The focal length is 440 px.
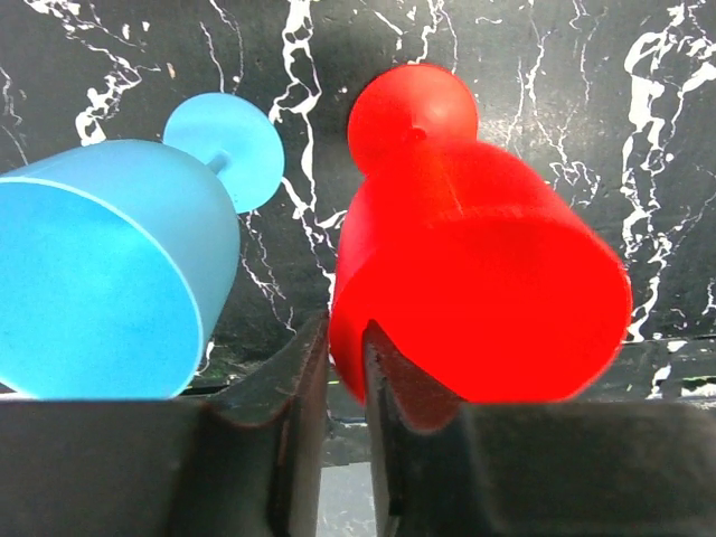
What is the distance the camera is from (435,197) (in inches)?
5.06

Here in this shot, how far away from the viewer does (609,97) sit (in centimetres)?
24.4

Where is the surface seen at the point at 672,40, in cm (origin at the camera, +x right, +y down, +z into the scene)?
(17.0, -12.2, 22.9)

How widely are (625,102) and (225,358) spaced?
32.5cm

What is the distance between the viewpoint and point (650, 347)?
33.4cm

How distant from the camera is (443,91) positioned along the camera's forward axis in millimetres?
239

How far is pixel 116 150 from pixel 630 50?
256 mm

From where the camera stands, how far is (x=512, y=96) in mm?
246

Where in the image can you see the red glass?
(481, 291)

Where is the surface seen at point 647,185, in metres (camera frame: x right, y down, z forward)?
(0.184, -0.054, 0.269)

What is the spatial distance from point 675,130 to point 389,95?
16.8 centimetres

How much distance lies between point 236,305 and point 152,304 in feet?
0.48

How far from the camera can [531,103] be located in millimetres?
247

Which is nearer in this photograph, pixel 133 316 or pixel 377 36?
pixel 133 316

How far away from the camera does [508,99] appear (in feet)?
0.81

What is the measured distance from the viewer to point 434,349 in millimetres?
162

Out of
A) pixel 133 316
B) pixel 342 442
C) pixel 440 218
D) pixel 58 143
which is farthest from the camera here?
pixel 342 442

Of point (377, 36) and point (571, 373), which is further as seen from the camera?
point (377, 36)
